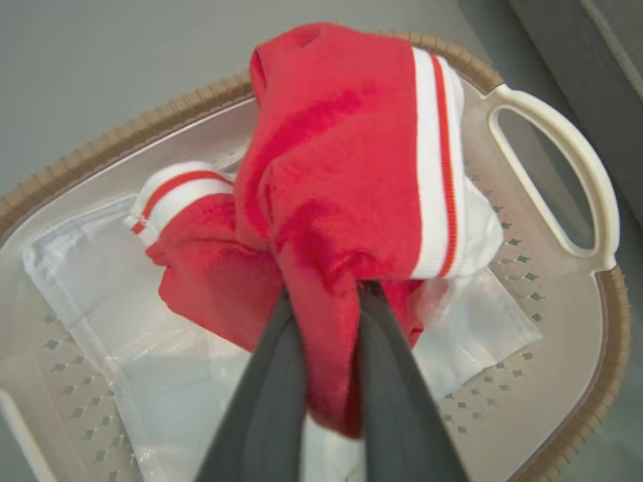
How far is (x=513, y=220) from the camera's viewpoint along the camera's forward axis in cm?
21.0

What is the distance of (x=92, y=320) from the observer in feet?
0.589

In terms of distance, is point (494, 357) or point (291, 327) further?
point (494, 357)

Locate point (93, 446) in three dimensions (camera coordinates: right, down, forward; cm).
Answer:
(-11.5, 10.4, 16.2)

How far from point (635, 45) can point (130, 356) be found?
42.6 cm

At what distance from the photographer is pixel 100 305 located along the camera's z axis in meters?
0.180

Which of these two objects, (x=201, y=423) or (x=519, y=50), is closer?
(x=201, y=423)

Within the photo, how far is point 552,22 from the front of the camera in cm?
28.5

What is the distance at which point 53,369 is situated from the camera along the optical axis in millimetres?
158

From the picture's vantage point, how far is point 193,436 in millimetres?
201

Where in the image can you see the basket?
[60,167]

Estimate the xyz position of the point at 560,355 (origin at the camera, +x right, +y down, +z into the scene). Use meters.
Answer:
(0.146, 0.070, 0.196)

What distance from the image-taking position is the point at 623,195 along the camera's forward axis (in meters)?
0.319

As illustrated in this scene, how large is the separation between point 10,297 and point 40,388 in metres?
0.045

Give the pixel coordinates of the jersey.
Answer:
(336, 154)

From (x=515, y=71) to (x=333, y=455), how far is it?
42.5 cm

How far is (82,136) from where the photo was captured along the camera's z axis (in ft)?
0.946

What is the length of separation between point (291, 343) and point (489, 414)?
0.189 metres

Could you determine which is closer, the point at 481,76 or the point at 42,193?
the point at 42,193
